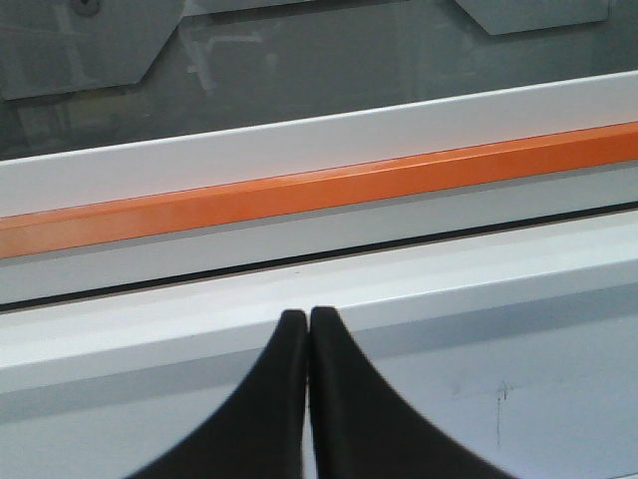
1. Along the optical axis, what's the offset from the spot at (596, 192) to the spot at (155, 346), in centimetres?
-6.8
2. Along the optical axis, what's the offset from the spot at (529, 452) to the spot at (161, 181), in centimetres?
-5.1
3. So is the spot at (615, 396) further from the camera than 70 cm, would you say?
no
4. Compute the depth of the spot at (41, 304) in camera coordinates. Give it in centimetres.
34.4
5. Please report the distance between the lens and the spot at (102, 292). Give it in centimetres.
35.3
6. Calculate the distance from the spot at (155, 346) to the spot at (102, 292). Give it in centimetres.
7.6
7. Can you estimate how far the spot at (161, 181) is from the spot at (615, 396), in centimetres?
37.7
